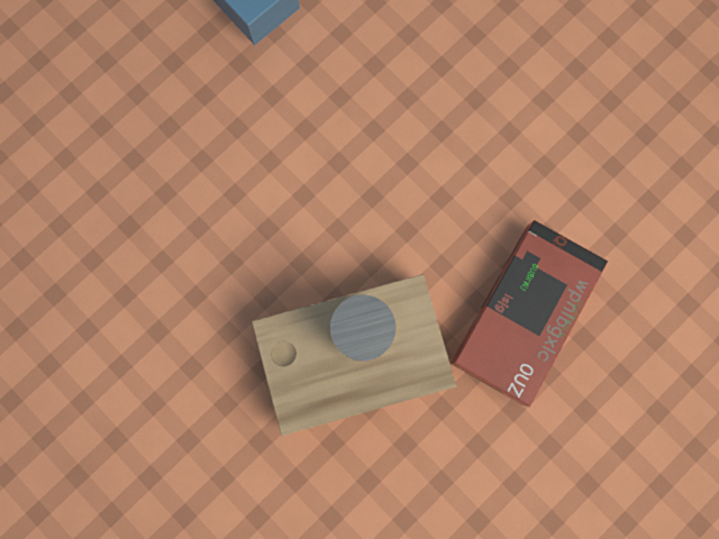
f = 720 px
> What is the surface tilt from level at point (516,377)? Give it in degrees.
0°
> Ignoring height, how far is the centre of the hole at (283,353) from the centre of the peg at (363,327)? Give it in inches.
2 in
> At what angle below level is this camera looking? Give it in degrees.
82°
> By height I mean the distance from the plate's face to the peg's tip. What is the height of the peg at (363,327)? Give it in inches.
2 in
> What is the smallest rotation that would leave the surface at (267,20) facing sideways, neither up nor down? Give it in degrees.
0°
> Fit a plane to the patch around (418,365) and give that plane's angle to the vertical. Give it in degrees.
90°
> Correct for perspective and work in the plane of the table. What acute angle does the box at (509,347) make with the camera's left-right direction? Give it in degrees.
60°
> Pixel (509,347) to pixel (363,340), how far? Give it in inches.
4 in
